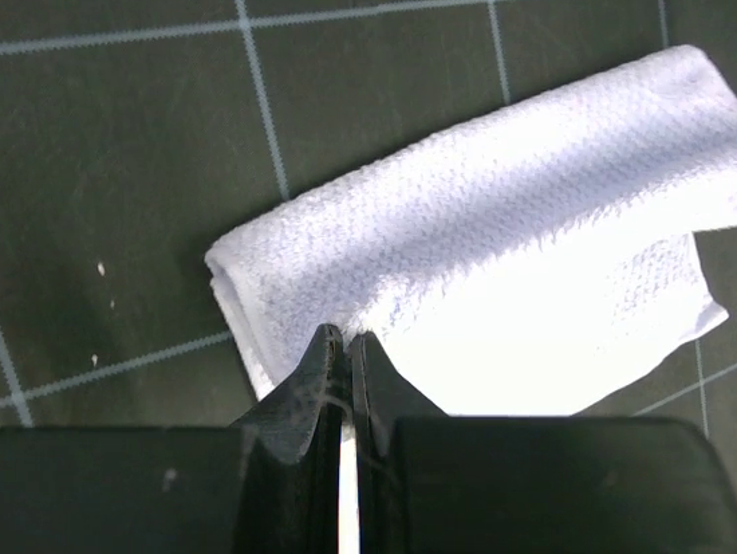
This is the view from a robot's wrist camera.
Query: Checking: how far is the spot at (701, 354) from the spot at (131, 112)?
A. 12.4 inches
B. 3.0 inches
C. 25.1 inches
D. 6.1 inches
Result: A
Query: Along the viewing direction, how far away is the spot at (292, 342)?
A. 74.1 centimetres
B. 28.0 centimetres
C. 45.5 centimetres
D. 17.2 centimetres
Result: D
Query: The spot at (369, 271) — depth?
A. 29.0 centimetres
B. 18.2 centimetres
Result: B
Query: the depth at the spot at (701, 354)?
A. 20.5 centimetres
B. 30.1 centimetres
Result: B
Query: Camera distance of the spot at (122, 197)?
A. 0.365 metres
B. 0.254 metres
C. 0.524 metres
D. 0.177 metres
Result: D
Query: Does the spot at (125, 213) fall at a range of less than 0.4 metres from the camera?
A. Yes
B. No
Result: A
